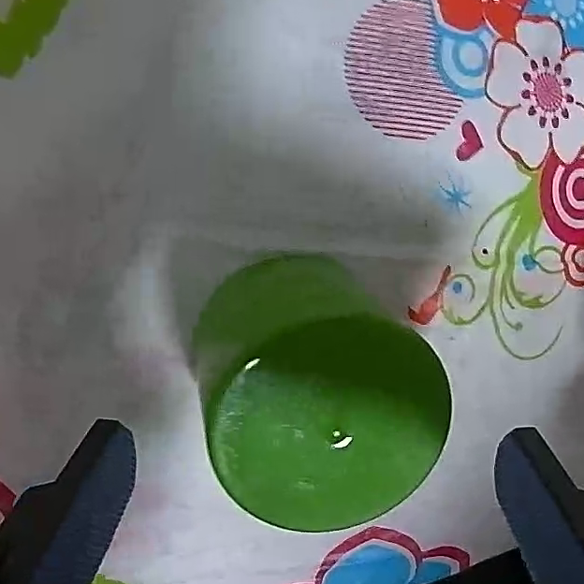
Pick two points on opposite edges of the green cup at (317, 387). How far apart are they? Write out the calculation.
Physical span ≈ 4.5 cm
Endpoints: (225, 488), (385, 314)
Apparent span = √((385 - 225)² + (488 - 314)²) = 236 px
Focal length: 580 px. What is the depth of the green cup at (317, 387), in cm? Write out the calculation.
Distance = focal length × physical span / apparent span = 580 × 4.5 / 236 = 11.1 cm
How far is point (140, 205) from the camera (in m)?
0.134
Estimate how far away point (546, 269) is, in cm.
16.2
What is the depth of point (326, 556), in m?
0.168
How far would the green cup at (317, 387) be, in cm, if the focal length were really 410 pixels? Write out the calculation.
Distance = focal length × physical span / apparent span = 410 × 4.5 / 236 = 7.8 cm
